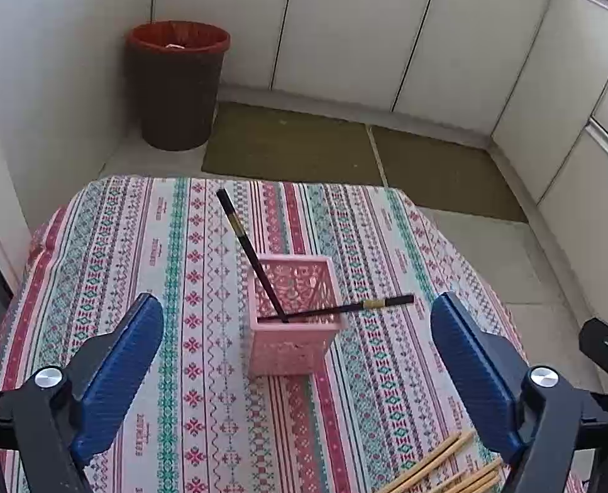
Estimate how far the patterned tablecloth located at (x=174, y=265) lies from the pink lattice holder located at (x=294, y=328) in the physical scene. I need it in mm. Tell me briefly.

Around 200 mm.

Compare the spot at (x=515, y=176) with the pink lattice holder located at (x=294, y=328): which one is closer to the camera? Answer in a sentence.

The pink lattice holder located at (x=294, y=328) is nearer the lens.

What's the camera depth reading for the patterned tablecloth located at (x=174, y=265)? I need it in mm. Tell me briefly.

Roughly 432 mm.

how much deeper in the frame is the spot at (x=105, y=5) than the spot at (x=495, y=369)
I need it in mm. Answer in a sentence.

It's 553 mm farther away.

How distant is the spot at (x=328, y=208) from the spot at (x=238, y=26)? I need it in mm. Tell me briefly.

Around 764 mm.

